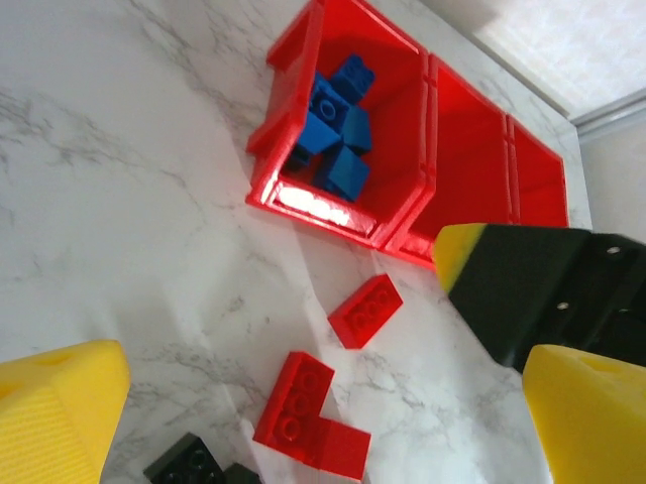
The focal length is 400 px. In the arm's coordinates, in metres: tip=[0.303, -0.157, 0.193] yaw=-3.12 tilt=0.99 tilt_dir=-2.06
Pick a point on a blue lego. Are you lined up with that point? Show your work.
Blue lego: at (353, 80)
Spot straight below the gripper: (143, 360)
Error right in the picture ≈ 0.127 m
Error up in the picture ≈ 0.233 m
Picture right, in the arm's axes = (cos(yaw), sin(yaw)) = (cos(-3.12), sin(-3.12)) = (-1.000, -0.022)
Picture up, in the arm's axes = (-sin(yaw), cos(yaw)) = (0.022, -1.000)
Move = error right * picture right + error up * picture up = 0.127 * (-1.000, -0.022) + 0.233 * (0.022, -1.000) = (-0.122, -0.236) m
Target = tip + move = (0.303, -0.157) + (-0.122, -0.236) = (0.181, -0.393) m
Distance to move = sqrt((-0.122)^2 + (-0.236)^2) = 0.266 m
Lined up (within 0.02 m)? 0.266 >= 0.02, so no
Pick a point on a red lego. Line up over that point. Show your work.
Red lego: at (355, 322)
Spot straight below the gripper: (143, 360)
Error right in the picture ≈ 0.148 m
Error up in the picture ≈ 0.032 m
Picture right, in the arm's axes = (cos(yaw), sin(yaw)) = (cos(-3.12), sin(-3.12)) = (-1.000, -0.022)
Picture up, in the arm's axes = (-sin(yaw), cos(yaw)) = (0.022, -1.000)
Move = error right * picture right + error up * picture up = 0.148 * (-1.000, -0.022) + 0.032 * (0.022, -1.000) = (-0.147, -0.035) m
Target = tip + move = (0.303, -0.157) + (-0.147, -0.035) = (0.156, -0.192) m
Distance to move = sqrt((-0.147)^2 + (-0.035)^2) = 0.151 m
Lined up already (within 0.02 m)? 0.151 >= 0.02, so no
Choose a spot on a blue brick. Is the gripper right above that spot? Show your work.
Blue brick: at (355, 133)
Spot straight below the gripper: (143, 360)
Error right in the picture ≈ 0.135 m
Error up in the picture ≈ 0.187 m
Picture right, in the arm's axes = (cos(yaw), sin(yaw)) = (cos(-3.12), sin(-3.12)) = (-1.000, -0.022)
Picture up, in the arm's axes = (-sin(yaw), cos(yaw)) = (0.022, -1.000)
Move = error right * picture right + error up * picture up = 0.135 * (-1.000, -0.022) + 0.187 * (0.022, -1.000) = (-0.131, -0.190) m
Target = tip + move = (0.303, -0.157) + (-0.131, -0.190) = (0.172, -0.347) m
Distance to move = sqrt((-0.131)^2 + (-0.190)^2) = 0.231 m
Lined up (within 0.02 m)? 0.231 >= 0.02, so no
